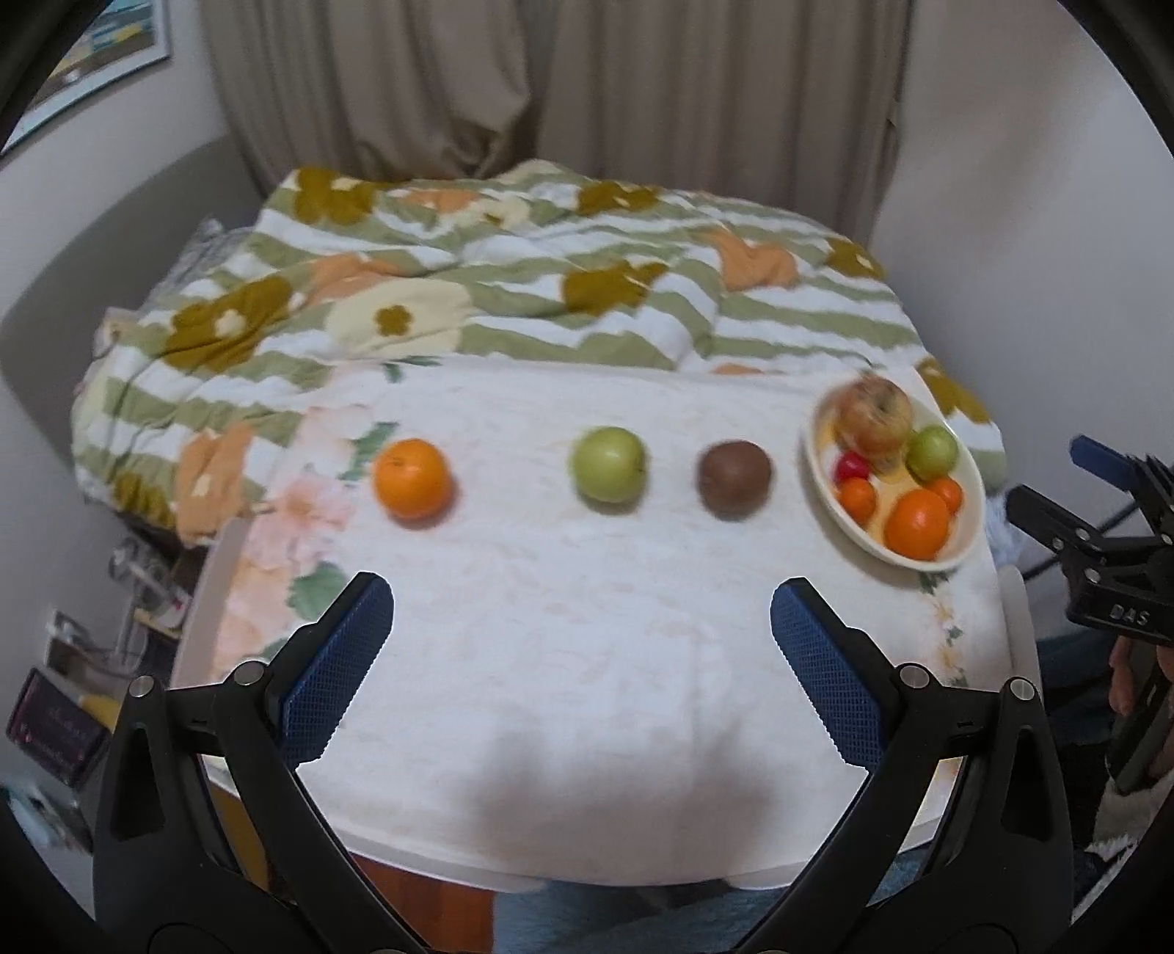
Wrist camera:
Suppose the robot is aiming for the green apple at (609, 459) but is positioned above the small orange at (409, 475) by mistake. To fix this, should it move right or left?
right

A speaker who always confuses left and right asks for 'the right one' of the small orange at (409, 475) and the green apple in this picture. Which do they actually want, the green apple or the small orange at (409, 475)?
the small orange

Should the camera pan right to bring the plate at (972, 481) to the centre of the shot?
yes

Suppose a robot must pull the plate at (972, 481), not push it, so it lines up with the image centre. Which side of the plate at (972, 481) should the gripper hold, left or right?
left

